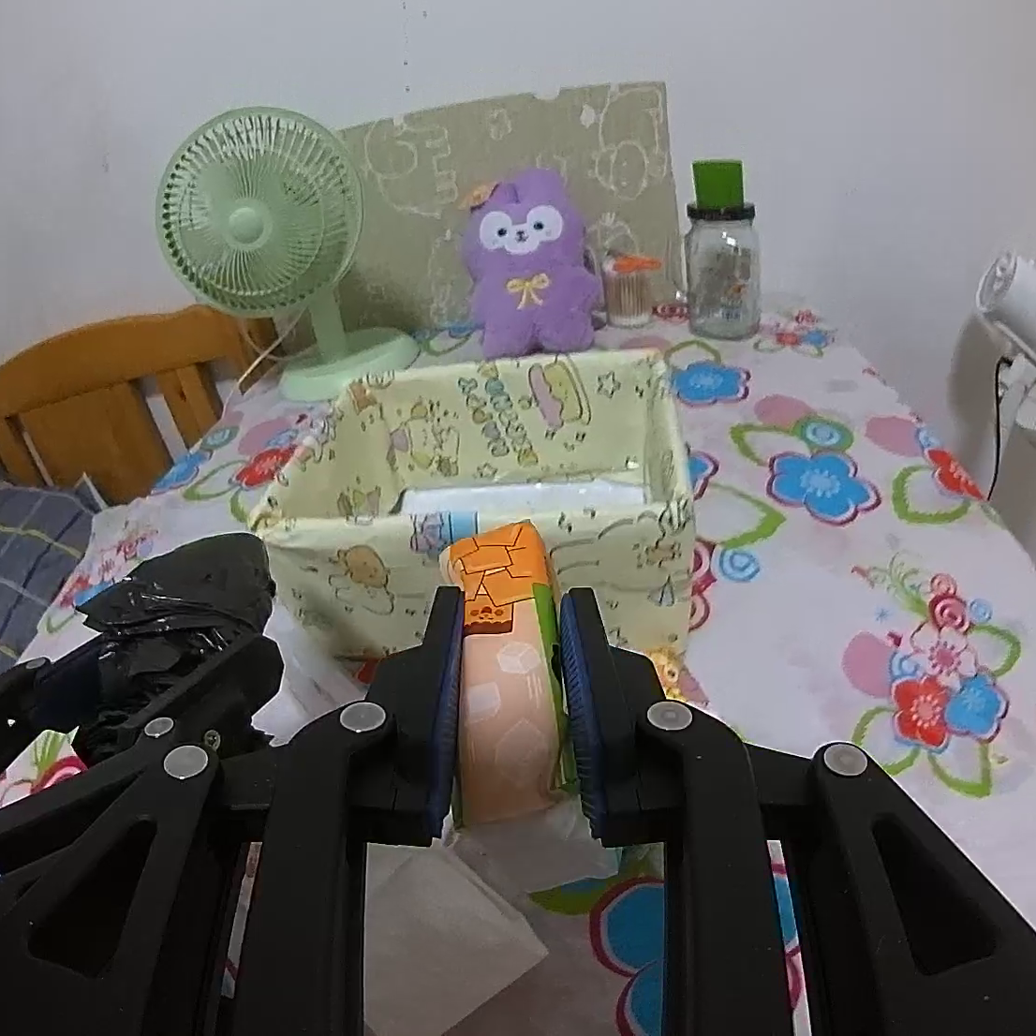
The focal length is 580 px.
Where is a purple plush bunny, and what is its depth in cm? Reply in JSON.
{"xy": [534, 298], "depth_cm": 57.1}
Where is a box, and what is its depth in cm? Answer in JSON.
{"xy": [352, 564], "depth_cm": 23.6}
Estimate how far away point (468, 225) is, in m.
0.61
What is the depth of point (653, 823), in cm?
6.3
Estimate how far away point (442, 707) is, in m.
0.08
